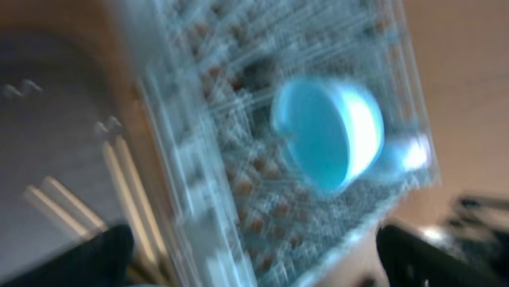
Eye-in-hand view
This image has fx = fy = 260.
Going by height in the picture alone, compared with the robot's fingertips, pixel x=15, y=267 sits lower.
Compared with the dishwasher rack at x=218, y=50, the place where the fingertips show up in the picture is lower.
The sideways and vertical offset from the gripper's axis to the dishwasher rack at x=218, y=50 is 4.9 centimetres left and 3.4 centimetres up.
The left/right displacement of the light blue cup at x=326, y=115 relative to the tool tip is 6.5 centimetres right.
